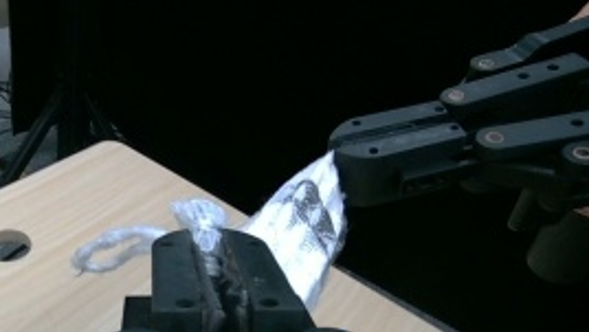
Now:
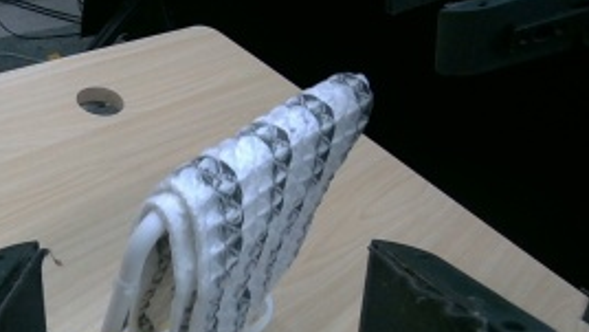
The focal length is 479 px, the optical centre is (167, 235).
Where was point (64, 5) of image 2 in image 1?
out of view
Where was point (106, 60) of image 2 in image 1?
[14, 197]
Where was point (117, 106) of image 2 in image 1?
[26, 244]
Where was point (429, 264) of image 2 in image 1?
on the gripper
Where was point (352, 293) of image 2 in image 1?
out of view
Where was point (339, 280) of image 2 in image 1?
out of view
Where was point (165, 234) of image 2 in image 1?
out of view
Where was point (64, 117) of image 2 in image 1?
out of view
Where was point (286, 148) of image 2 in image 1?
out of view
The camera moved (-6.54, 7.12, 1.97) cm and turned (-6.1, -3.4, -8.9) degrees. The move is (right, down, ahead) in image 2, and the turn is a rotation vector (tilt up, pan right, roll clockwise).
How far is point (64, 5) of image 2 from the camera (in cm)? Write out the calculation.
In image 1: out of view, so can't triangulate
Depth: about 186.7 cm
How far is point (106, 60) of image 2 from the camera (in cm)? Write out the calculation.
In image 1: (14, 197)
Lens distortion: small
Without the rotation = (14, 197) rotated by (6.1, 3.4, 8.9) degrees = (54, 125)
Parallax in y = 125 - 60 = 65 px
Pixels from centre = 125 - 235 = -110 px
Depth = (focal length * move down - pixels from centre * move ahead) / parallax = (479 * 7.12 - (-110) * 1.97) / 65 = (3410.48 - (-216.7)) / 65 = 3627.18 / 65 = 55.8 cm
